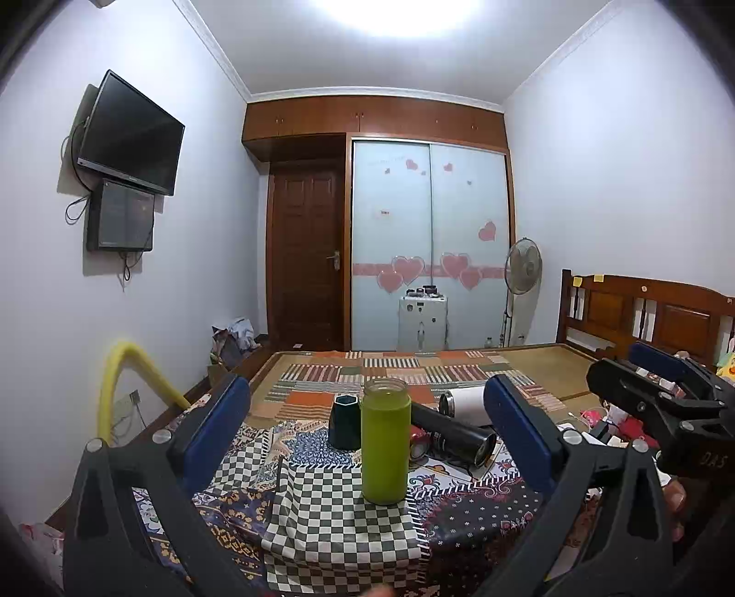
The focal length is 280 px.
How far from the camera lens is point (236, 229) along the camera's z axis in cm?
231.9

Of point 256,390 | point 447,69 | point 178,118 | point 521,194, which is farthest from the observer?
point 521,194

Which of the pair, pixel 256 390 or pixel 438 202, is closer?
pixel 256 390

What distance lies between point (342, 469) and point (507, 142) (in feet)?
9.63

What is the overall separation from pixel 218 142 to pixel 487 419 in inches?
93.10

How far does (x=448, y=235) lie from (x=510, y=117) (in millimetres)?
1422

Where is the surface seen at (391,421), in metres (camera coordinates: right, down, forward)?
(0.027, 0.142, 0.296)

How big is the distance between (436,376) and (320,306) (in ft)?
6.36

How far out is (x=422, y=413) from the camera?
1.535 feet

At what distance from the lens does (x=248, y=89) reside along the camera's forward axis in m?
1.94

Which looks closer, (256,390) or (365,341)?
(256,390)

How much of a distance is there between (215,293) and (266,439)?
1.78m

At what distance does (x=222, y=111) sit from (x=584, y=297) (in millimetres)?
2941

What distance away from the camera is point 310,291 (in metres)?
2.96

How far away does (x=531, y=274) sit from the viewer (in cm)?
186.6

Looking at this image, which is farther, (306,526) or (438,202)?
(438,202)

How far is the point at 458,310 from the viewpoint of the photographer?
2.42 m

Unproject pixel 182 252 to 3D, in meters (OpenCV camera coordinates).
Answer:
(-1.150, -0.268, 1.466)

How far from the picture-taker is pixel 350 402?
468mm

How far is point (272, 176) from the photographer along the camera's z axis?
9.265 ft

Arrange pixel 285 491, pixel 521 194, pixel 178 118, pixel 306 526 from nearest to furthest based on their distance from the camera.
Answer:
pixel 306 526
pixel 285 491
pixel 178 118
pixel 521 194

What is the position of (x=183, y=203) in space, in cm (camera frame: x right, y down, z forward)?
(-115.1, -57.7, 142.6)

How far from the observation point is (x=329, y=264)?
9.608 ft
